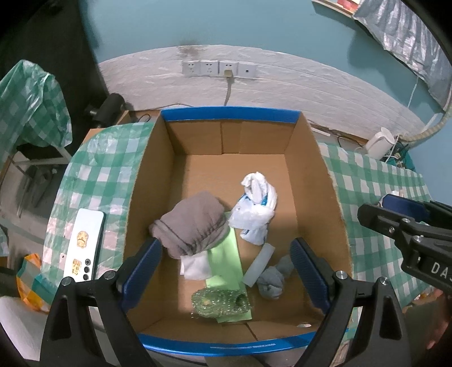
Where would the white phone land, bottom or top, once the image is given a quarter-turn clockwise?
top
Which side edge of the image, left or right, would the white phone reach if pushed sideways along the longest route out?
right
